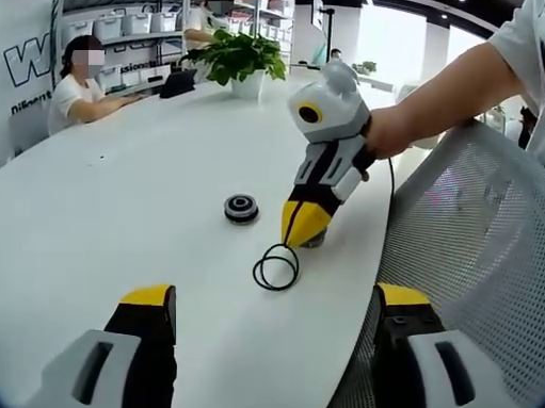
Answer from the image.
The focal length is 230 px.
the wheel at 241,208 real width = 4.3 cm.
